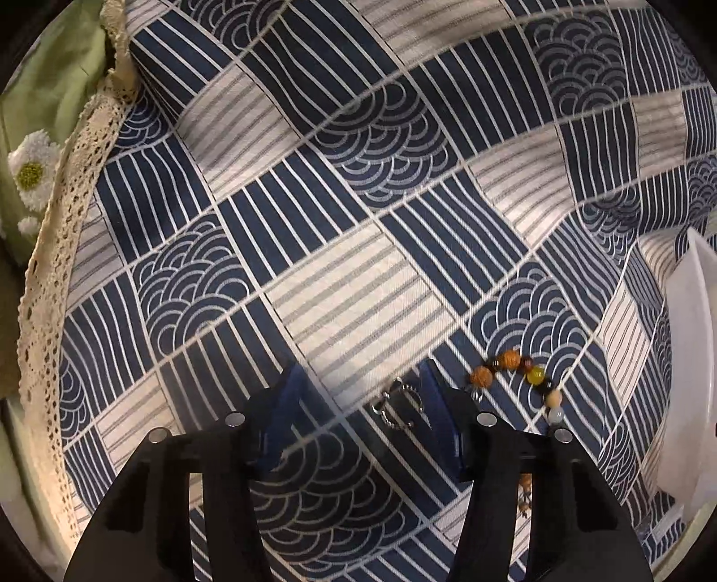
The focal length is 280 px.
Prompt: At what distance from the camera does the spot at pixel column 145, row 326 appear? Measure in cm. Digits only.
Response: 12.9

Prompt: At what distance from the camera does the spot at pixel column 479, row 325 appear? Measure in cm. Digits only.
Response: 13.8

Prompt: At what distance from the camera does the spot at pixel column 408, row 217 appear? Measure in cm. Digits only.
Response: 15.6

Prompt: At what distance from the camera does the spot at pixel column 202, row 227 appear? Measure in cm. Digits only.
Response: 15.3

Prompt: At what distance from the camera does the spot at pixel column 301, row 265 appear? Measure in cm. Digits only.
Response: 14.5

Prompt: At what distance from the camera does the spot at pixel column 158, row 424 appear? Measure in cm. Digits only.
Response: 11.1

